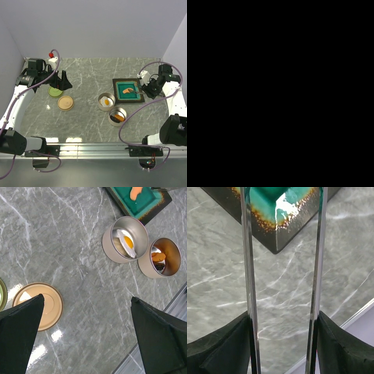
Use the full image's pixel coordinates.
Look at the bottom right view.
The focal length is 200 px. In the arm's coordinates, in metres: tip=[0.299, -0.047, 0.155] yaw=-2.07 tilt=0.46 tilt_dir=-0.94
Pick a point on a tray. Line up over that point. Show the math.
Tray: pixel (277, 196)
Where the gripper would land: (267, 257)
Gap right in the image ≈ 0.016 m
Gap up in the image ≈ 0.078 m
Image right, in the arm's axes = (cos(yaw), sin(yaw)) = (cos(-2.07), sin(-2.07)) = (-0.479, -0.878)
Image up, in the arm's axes = (-sin(yaw), cos(yaw)) = (0.878, -0.479)
Move = gap right × image right + gap up × image up = 0.016 × (-0.479, -0.878) + 0.078 × (0.878, -0.479) = (0.061, -0.051) m
Target = tip + move = (0.299, -0.047) + (0.061, -0.051) = (0.360, -0.098) m
Length of the move = √(0.061² + (-0.051)²) = 0.080 m
Lined up before the move (within 0.02 m)? 0.080 ≥ 0.02, so no
